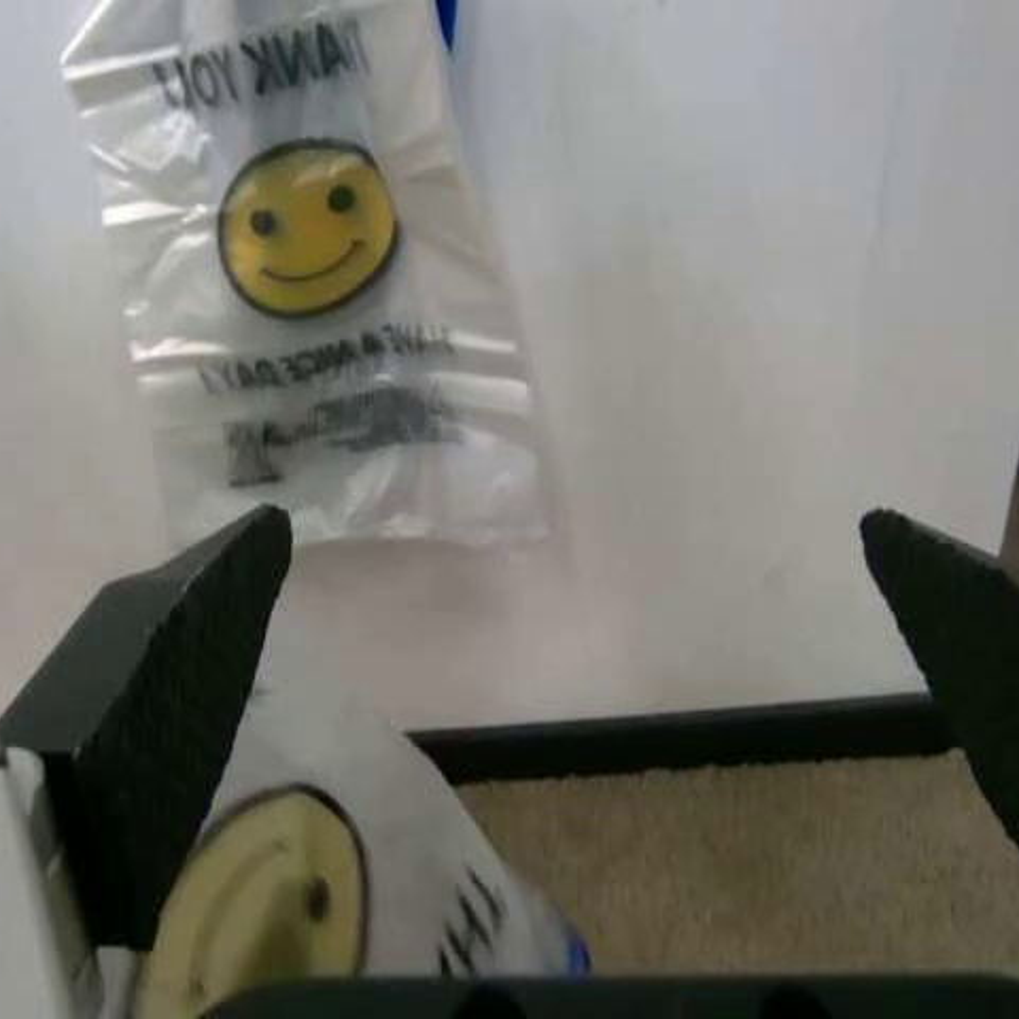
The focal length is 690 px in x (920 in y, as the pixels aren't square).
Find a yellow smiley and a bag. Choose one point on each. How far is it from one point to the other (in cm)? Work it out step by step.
Yellow smiley: pixel (308, 217), depth ≈ 46.8 cm
Bag: pixel (319, 308), depth ≈ 49.2 cm
Difference in the image plane ≈ 4.2 cm
Depth difference = 49.2 − 46.8 = 2.4 cm
Straight-line distance = √(difference in the image plane² + depth difference²) = √(4.2² + 2.4²) = 4.8 cm
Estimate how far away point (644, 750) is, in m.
0.644
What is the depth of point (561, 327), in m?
0.510
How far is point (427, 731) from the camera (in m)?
0.660
